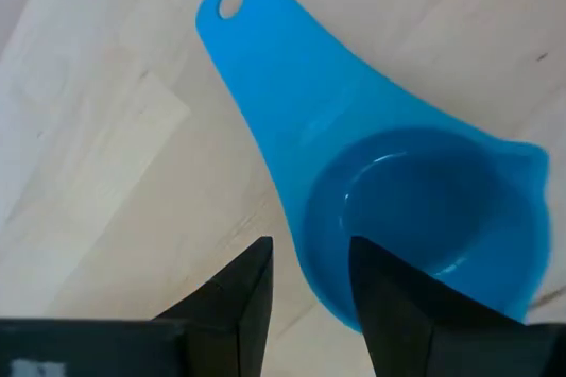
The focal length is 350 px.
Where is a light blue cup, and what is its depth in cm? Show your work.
Position in the image: (389, 174)
Opposite edges: (299, 263), (404, 91)
Apparent size = √((404 − 299)² + (263 − 91)²) = 202 px
Physical size ≈ 7.6 cm
Distance from the camera = focal length × physical size ÷ apparent size = 350 × 7.6 ÷ 202 = 13.2 cm
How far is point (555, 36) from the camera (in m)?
0.11
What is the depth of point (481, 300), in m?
0.12
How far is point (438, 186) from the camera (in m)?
0.12
